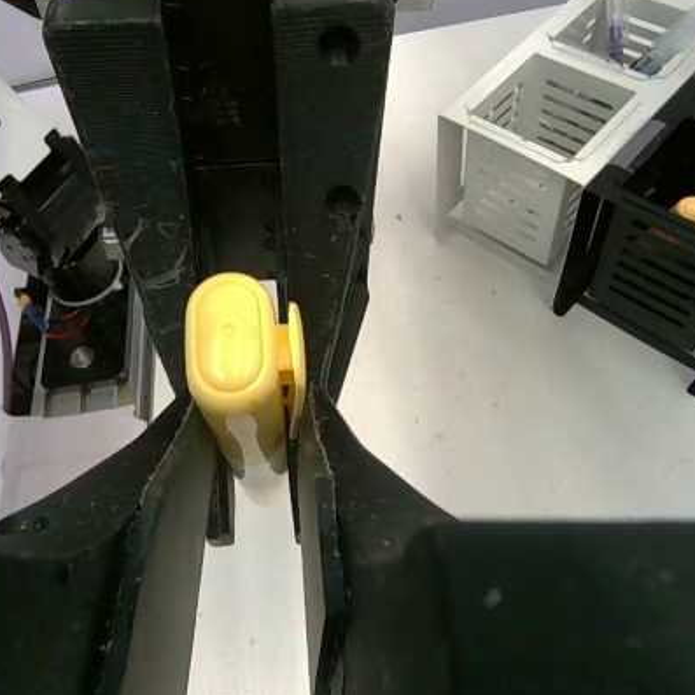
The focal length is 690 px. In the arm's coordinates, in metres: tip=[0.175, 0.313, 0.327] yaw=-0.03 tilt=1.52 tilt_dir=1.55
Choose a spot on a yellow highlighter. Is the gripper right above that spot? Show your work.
Yellow highlighter: pixel (245, 359)
Where the gripper would land: (358, 664)
Offset right in the picture: about 0.007 m (measured in the arm's xy plane; from this camera angle, the point appears left of the landing spot)
Offset up in the picture: about -0.019 m (measured in the arm's xy plane; from this camera angle, the point appears above the landing spot)
Picture right, in the arm's axes = (cos(yaw), sin(yaw)) = (cos(-0.03), sin(-0.03)) = (1.000, -0.030)
Picture up, in the arm's axes = (-sin(yaw), cos(yaw)) = (0.030, 1.000)
Move = offset right * picture right + offset up * picture up = 0.007 * (1.000, -0.030) + (-0.019) * (0.030, 1.000) = (0.006, -0.019) m
Target = tip + move = (0.175, 0.313) + (0.006, -0.019) = (0.181, 0.294) m
Distance to move = sqrt(0.006^2 + (-0.019)^2) = 0.01992 m
Lined up (within 0.02 m)? 0.01992 < 0.02, so yes
